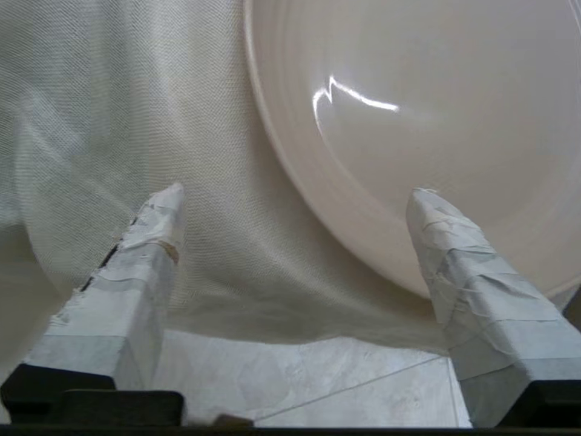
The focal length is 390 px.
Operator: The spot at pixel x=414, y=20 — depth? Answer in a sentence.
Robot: From the viewpoint of this photo, the spot at pixel x=414, y=20 is 17 centimeters away.
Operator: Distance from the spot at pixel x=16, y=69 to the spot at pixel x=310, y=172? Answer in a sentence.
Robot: The vector from the spot at pixel x=310, y=172 to the spot at pixel x=16, y=69 has a length of 10 centimeters.
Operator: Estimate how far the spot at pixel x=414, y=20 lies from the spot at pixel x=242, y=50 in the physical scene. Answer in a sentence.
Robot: Taking depth into account, the spot at pixel x=242, y=50 and the spot at pixel x=414, y=20 are 8 centimeters apart.
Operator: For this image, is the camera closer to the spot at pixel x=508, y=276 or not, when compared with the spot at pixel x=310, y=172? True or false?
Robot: true
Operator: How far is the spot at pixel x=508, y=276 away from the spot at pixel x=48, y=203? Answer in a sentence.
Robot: The spot at pixel x=48, y=203 lies at a distance from the spot at pixel x=508, y=276 of about 14 centimeters.
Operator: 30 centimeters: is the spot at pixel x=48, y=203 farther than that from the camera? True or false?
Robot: false
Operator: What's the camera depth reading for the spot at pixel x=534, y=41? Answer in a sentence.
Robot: The range from the camera to the spot at pixel x=534, y=41 is 19 centimeters.
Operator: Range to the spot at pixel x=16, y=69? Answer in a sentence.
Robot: Measured from the camera, the spot at pixel x=16, y=69 is 12 centimeters away.
